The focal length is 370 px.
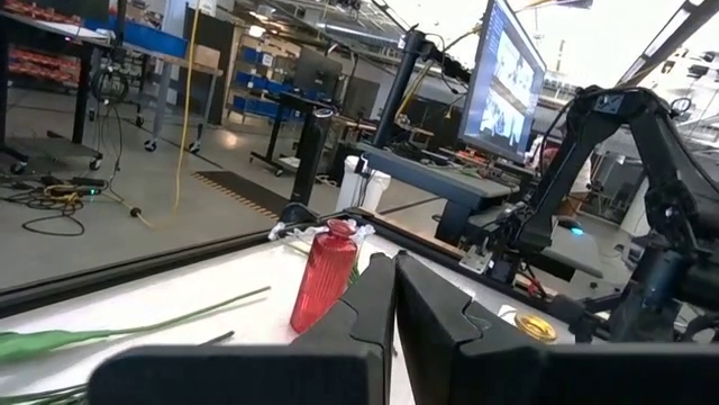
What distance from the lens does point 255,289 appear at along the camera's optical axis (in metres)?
0.470

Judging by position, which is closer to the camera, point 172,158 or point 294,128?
point 172,158

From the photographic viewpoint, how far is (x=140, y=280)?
41.7 cm

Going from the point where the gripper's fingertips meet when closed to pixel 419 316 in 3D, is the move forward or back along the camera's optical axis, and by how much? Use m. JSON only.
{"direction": "back", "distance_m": 0.032}

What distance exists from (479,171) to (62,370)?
1332mm

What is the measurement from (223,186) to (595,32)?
12.950 ft

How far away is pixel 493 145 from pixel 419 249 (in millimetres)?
611

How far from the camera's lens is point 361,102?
5233 millimetres

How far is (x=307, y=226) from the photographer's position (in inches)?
27.80

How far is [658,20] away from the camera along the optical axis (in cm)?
314.0

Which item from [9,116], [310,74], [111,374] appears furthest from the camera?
[310,74]

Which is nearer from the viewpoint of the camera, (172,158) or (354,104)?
(172,158)

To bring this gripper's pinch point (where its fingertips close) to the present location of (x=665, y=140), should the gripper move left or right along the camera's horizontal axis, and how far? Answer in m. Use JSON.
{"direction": "right", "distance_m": 0.383}

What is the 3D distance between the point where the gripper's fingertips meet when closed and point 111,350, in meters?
0.325

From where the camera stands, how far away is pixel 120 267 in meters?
0.407

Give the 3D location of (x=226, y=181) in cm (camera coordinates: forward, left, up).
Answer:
(347.3, 130.3, 23.2)

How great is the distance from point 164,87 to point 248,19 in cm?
246.8

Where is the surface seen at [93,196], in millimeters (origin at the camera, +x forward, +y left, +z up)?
(2398, 1791, 64)

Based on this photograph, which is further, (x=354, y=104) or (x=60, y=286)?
(x=354, y=104)

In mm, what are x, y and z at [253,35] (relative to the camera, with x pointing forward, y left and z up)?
(5446, 1647, 2565)

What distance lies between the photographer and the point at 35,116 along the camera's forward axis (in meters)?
3.254

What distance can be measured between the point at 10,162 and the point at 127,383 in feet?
10.853

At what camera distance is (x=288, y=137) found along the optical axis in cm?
502.2

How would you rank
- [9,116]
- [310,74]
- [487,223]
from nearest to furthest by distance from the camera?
[487,223]
[9,116]
[310,74]

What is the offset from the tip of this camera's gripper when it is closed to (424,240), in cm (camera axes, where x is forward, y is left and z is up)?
(73.9, -13.3, -6.0)

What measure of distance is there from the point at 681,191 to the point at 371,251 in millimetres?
476

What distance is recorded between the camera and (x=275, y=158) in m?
4.539
